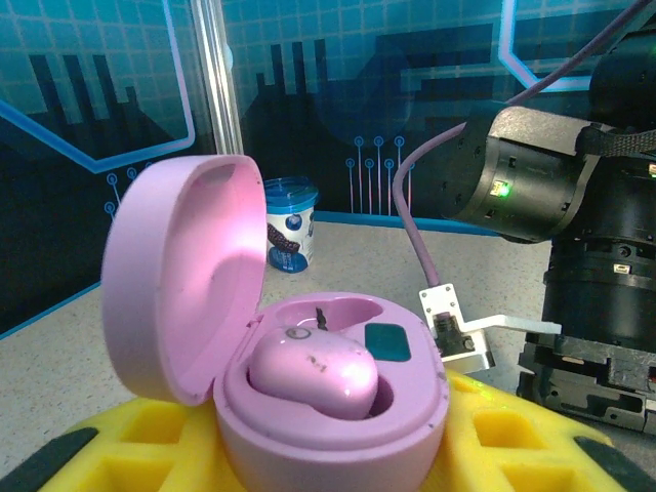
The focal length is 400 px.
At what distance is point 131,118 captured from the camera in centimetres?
61.4

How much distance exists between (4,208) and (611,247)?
0.599m

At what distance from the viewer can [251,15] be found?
692 millimetres

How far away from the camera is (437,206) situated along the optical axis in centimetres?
69.8

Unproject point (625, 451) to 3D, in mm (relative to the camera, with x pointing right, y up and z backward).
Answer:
(132, -92, -176)

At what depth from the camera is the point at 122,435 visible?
67mm

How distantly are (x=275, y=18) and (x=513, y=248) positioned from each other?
53.9cm

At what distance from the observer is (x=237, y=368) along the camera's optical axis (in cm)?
7.5

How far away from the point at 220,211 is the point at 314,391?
1.92 inches

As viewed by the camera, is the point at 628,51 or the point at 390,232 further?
the point at 390,232

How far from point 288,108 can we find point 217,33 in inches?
7.16

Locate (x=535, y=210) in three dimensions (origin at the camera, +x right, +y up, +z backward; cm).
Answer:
(10.8, 1.8, -20.7)

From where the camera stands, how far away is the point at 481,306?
0.432 meters

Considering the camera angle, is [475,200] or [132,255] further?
[475,200]

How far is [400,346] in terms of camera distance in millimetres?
81

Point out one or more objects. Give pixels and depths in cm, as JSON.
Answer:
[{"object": "open pink charging case", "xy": [328, 410], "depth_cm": 6.5}]

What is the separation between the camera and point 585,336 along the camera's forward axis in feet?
0.677

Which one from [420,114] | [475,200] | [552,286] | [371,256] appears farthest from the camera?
[420,114]
